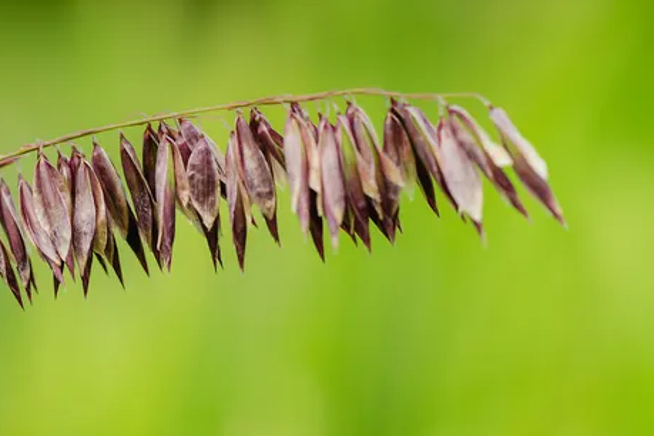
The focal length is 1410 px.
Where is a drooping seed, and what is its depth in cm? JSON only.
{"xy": [83, 218], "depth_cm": 11.7}
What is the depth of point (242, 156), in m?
0.116
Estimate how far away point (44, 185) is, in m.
0.118
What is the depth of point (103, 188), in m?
0.121
